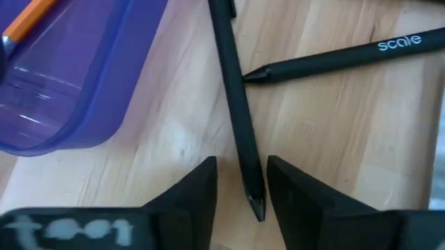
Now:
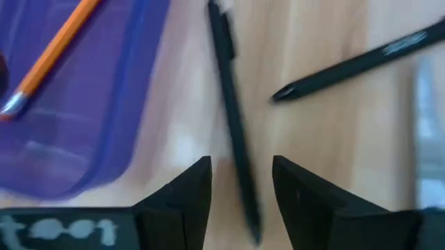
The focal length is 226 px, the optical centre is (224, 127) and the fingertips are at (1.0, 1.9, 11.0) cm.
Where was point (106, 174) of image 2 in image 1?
[88, 136]
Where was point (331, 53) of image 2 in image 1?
[355, 34]
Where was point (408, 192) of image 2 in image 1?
[422, 192]
